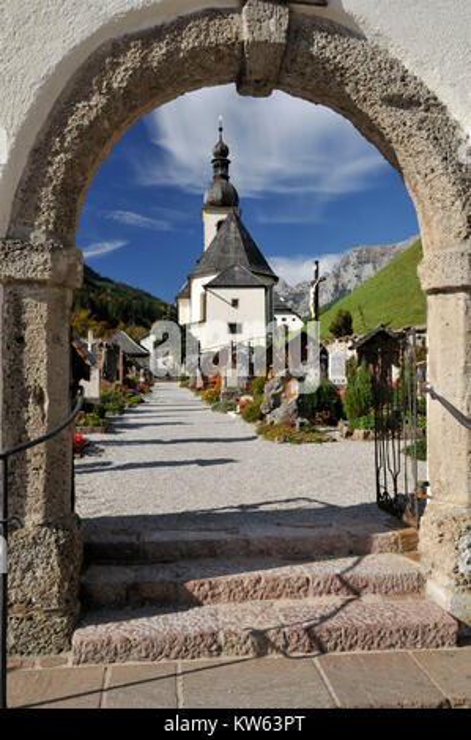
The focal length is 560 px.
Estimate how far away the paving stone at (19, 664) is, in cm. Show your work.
Endpoints: (7, 664), (34, 662)
True size: about 14.3 cm
Size in the image = sqrt((34 - 7)^2 + (664 - 662)^2) = 27 px
Distance from the camera = focal length * true size / size in the image = 560 * 14.3 / 27 = 296.6 cm
